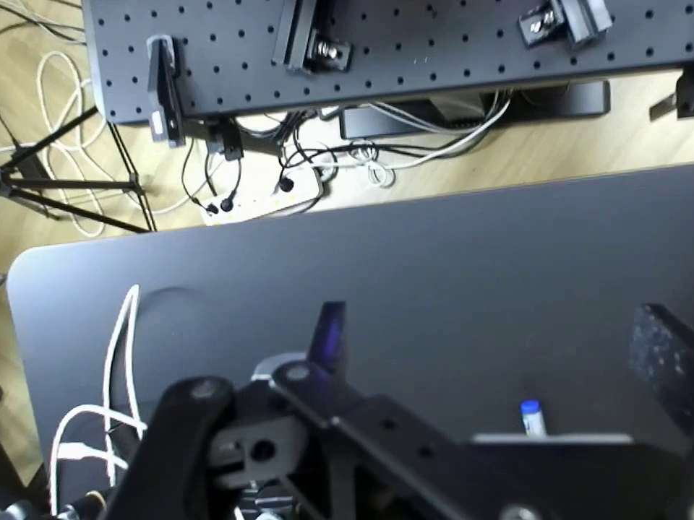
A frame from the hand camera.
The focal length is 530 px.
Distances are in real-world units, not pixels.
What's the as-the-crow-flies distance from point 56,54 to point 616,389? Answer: 64.6 in
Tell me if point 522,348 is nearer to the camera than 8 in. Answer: No
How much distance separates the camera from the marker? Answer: 18.8 in
